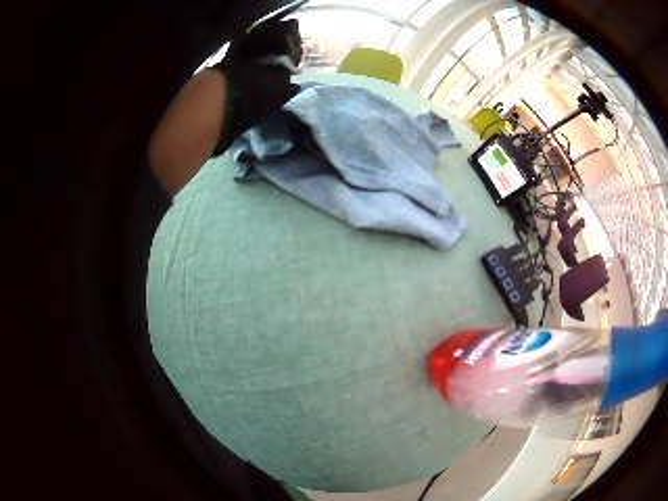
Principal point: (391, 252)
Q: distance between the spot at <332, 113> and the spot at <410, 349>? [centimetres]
25.0 centimetres
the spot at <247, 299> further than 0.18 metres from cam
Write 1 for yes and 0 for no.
0
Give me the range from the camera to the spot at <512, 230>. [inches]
12.1 inches
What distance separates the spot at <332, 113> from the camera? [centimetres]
13.4 centimetres
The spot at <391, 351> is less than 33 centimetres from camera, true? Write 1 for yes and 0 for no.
1
